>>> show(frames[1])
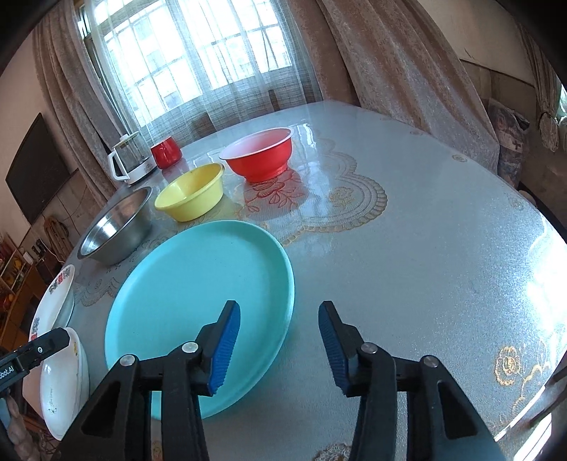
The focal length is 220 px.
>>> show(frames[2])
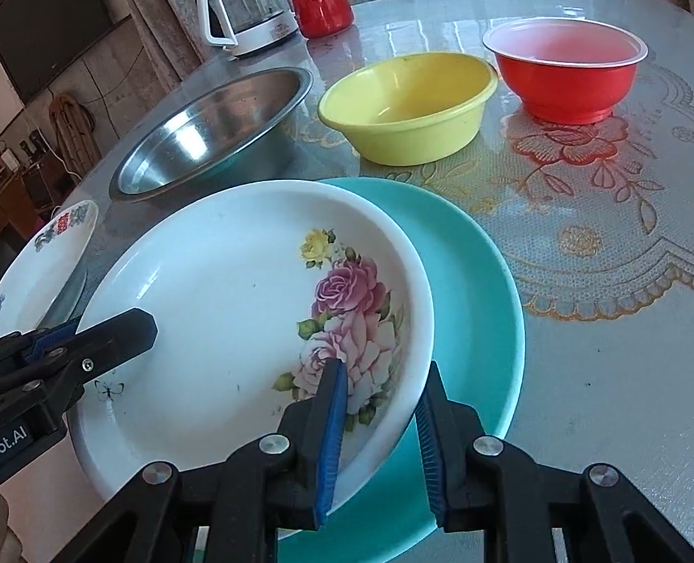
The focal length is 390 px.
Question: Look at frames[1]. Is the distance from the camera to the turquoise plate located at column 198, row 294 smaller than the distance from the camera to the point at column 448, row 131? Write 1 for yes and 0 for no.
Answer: 1

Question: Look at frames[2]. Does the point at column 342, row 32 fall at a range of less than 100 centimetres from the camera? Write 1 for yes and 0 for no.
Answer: 1

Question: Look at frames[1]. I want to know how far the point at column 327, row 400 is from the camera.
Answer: The camera is separated from the point at column 327, row 400 by 10.1 centimetres.

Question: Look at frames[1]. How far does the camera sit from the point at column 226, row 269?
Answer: The point at column 226, row 269 lies at roughly 19.5 centimetres from the camera.

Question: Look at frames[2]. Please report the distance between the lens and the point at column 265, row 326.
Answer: The depth of the point at column 265, row 326 is 16.1 centimetres.

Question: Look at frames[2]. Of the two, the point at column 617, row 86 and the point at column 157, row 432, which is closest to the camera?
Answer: Between the point at column 157, row 432 and the point at column 617, row 86, the nearer to the camera turns out to be the point at column 157, row 432.

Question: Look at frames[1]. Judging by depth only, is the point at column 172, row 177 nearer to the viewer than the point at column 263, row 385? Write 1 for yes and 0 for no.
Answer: 0

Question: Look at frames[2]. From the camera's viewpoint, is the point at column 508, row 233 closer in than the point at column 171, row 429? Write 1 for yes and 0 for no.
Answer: 0

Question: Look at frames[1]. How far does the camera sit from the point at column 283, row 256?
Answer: The camera sees the point at column 283, row 256 at a depth of 17.1 centimetres.

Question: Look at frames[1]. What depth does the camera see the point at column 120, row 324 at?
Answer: The z-distance from the camera to the point at column 120, row 324 is 17.9 centimetres.

